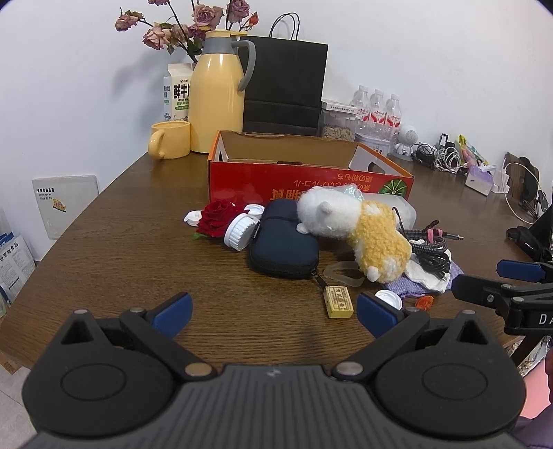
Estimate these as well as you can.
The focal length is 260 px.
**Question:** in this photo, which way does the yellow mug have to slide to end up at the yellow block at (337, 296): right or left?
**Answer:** right

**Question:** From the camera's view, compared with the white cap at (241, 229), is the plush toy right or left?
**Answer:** right

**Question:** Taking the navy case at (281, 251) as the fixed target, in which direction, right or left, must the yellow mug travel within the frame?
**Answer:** right

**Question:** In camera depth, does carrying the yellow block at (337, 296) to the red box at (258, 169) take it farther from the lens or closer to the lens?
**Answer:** farther

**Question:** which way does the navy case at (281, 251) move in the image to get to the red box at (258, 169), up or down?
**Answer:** up

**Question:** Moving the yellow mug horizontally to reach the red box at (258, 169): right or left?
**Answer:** right

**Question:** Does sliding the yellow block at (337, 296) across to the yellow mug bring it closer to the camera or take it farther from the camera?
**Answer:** farther

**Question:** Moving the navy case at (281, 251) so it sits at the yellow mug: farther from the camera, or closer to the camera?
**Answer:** farther

